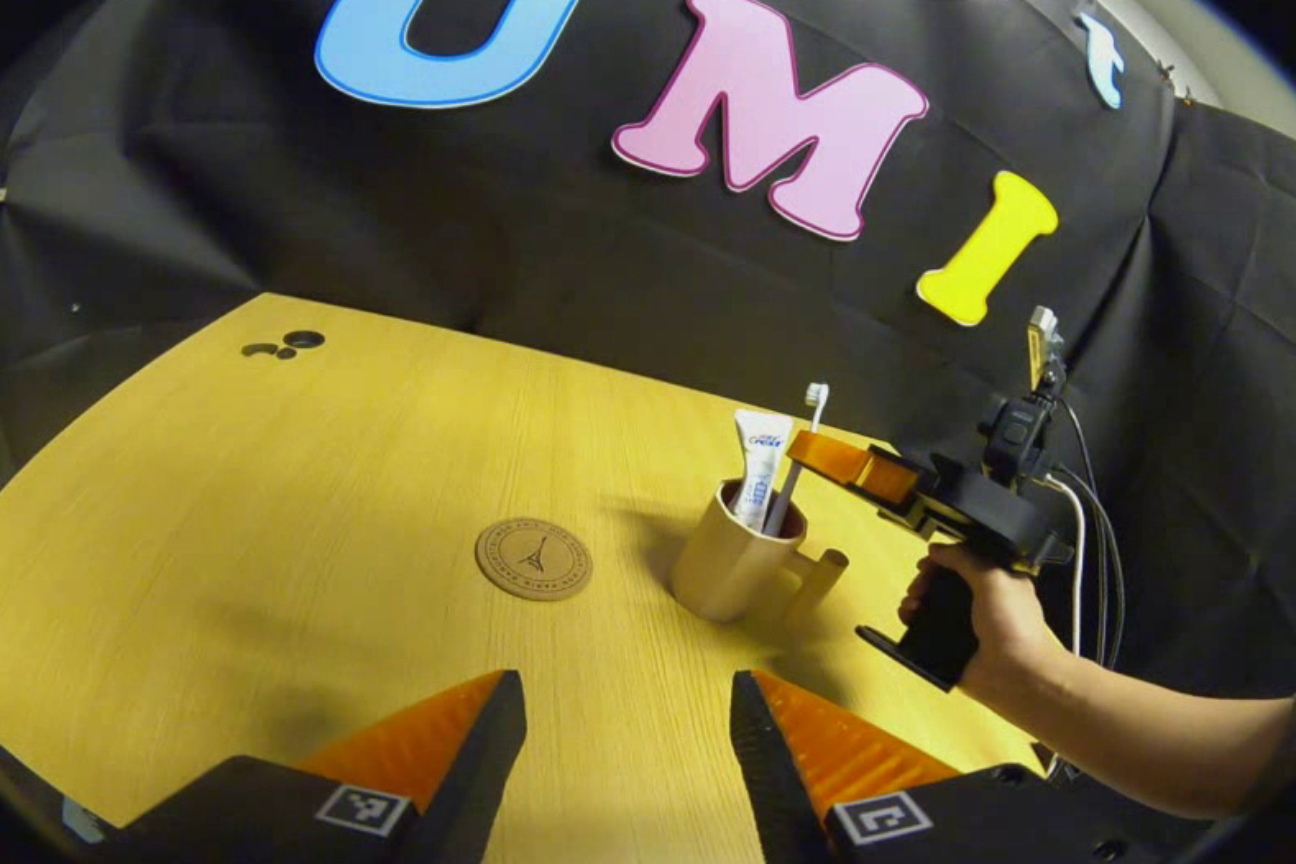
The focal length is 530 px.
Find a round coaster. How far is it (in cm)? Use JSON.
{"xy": [534, 556], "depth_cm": 38.6}
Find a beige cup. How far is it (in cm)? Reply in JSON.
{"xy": [731, 556], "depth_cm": 37.4}
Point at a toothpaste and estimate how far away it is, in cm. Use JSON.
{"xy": [761, 429], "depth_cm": 39.7}
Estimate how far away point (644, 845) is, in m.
0.21
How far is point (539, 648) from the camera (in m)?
0.32
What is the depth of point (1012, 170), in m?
0.54
